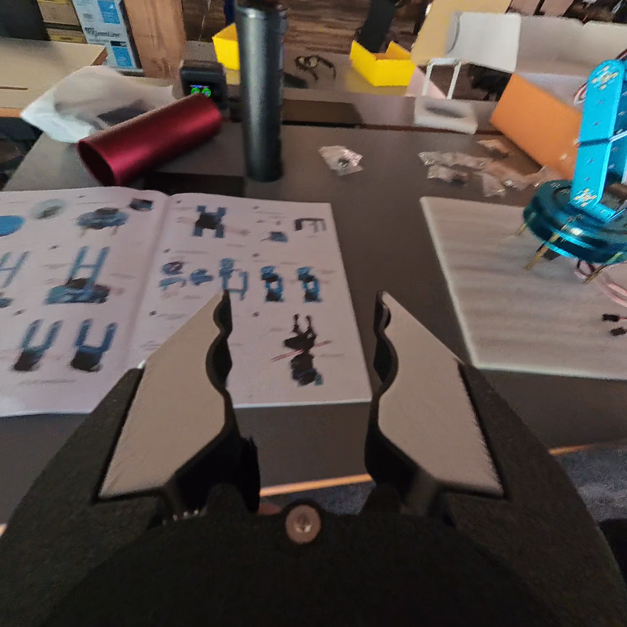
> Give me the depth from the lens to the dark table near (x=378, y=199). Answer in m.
0.459 m
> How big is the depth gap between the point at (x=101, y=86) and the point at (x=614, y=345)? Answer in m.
0.107 m
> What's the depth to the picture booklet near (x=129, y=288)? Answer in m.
0.307 m
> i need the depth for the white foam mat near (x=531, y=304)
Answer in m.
0.358 m
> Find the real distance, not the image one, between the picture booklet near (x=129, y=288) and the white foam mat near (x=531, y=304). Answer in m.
0.433 m
